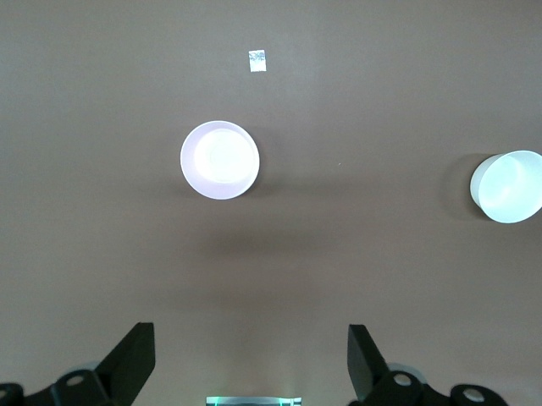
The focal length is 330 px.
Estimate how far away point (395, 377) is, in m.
0.105
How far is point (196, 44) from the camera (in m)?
0.488
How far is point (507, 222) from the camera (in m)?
0.534
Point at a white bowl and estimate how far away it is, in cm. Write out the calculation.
Pixel: (509, 186)
Endpoints: (505, 154), (505, 223)
Size in pixels = 223 - 154 = 69 px
True size ≈ 11.4 cm
Distance = focal length · true size / size in pixels = 330 · 11.4 / 69 = 54.5 cm
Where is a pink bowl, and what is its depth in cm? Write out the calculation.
Pixel: (219, 160)
Endpoints: (219, 121), (219, 199)
Size in pixels = 199 - 121 = 78 px
True size ≈ 12.1 cm
Distance = focal length · true size / size in pixels = 330 · 12.1 / 78 = 51.2 cm
